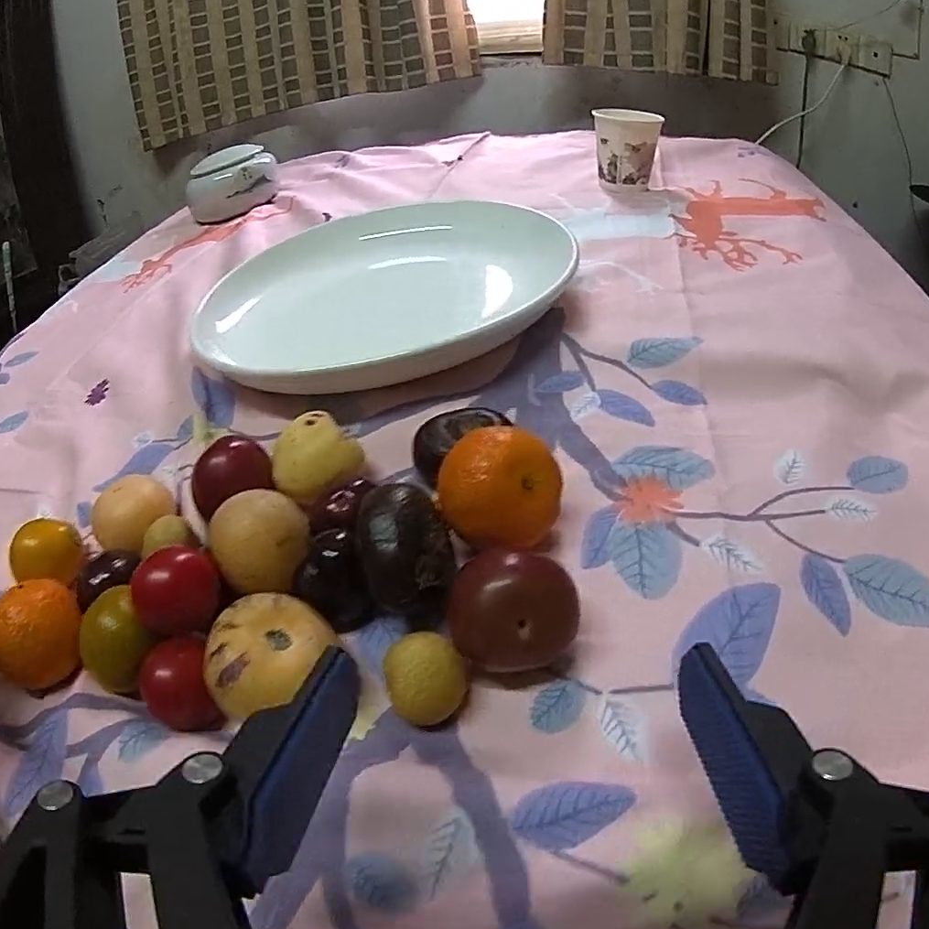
Input: If this were one lens of a stereo pair, which would show the larger disparity between left and right images: the dark red tomato at pixel 513,612 or the paper cup?
Output: The dark red tomato.
Input: Using a depth slice that isolates whichever of the paper cup and the dark red tomato at pixel 513,612 is nearer, would the slice exclude the dark red tomato at pixel 513,612?
Output: No.
Input: Suppose the paper cup gets bumped rightward in the photo. Does that move it toward the centre?
Output: No.
